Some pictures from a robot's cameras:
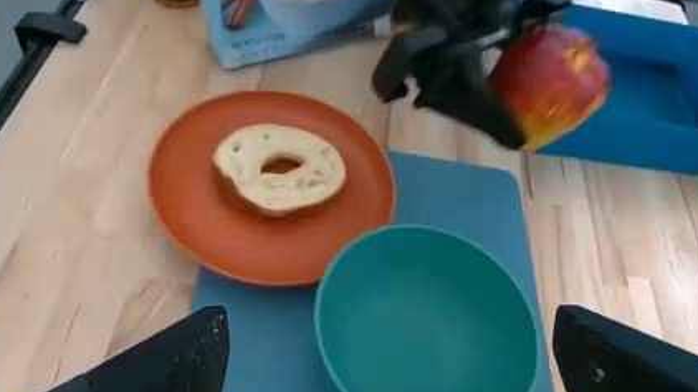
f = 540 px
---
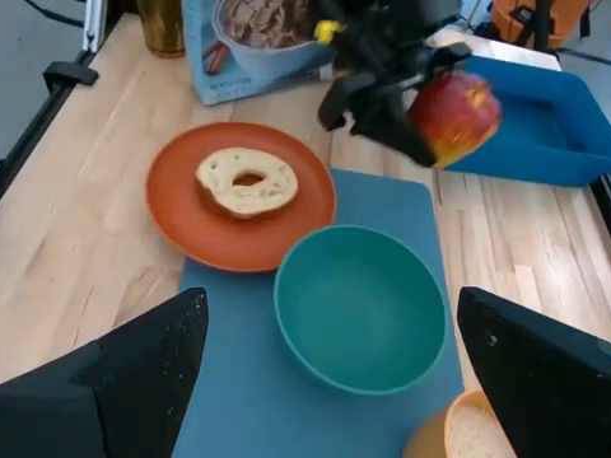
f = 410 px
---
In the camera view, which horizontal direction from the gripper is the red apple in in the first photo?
right
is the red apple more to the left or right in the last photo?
right
